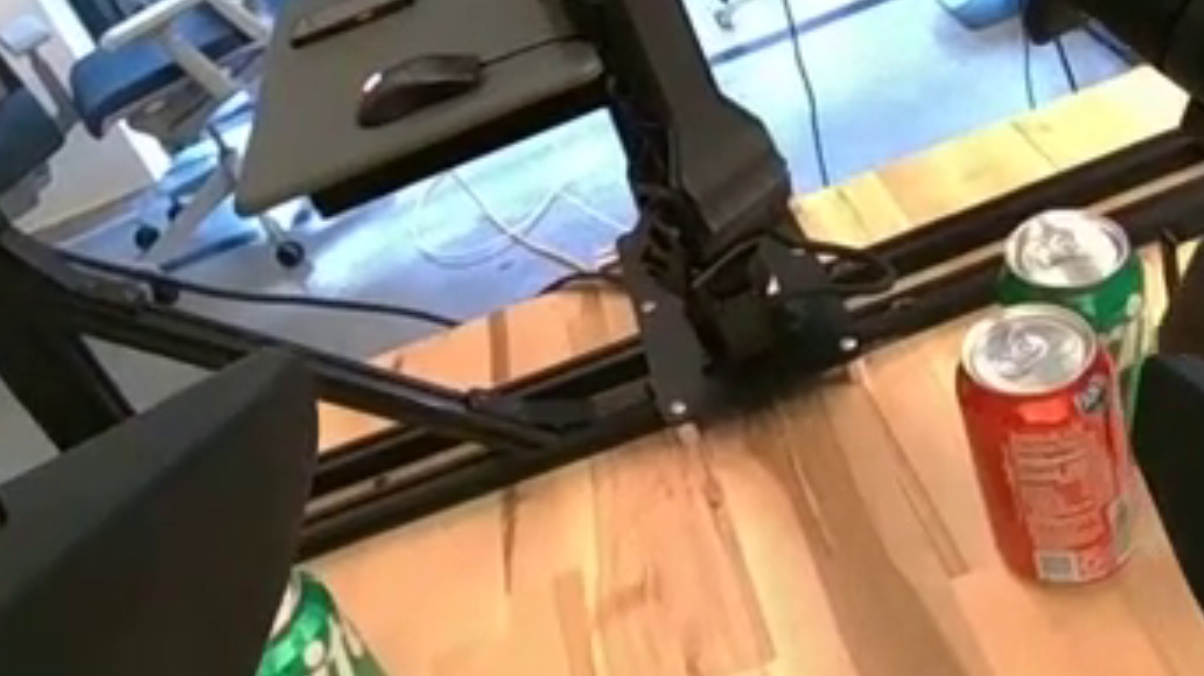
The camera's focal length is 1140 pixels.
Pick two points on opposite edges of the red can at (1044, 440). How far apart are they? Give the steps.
Actual size: about 12.4 cm
Edge pixels: (1023, 304), (1067, 578)
Size in pixels = sqrt((1067 - 1023)^2 + (578 - 304)^2) = 278 px
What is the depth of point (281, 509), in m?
0.095
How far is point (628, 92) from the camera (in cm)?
59.6
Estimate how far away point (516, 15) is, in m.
1.146
